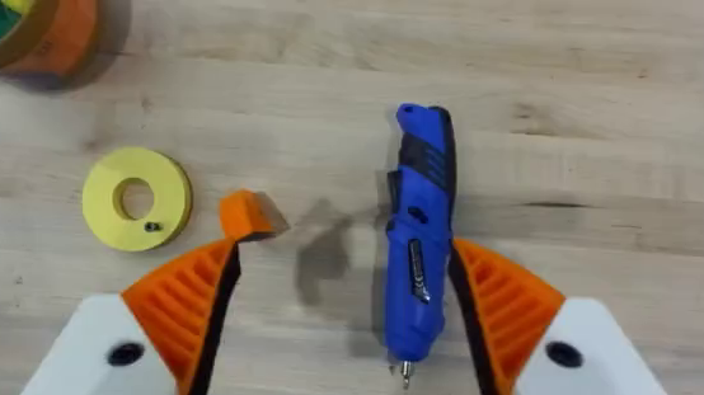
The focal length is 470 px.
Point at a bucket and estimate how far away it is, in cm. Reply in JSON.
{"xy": [42, 51], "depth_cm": 34.8}
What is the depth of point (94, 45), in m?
0.400
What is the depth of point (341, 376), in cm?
40.3
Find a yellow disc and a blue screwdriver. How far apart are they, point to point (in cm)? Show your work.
Yellow disc: at (130, 164), depth ≈ 39.5 cm
Blue screwdriver: at (423, 177), depth ≈ 36.4 cm
Offset in the image plane ≈ 24.4 cm
Depth offset = 39.5 - 36.4 = 3.1 cm
Total distance = √(offset in the image plane² + depth offset²) = √(24.4² + 3.1²) = 24.6 cm
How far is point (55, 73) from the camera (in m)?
0.381
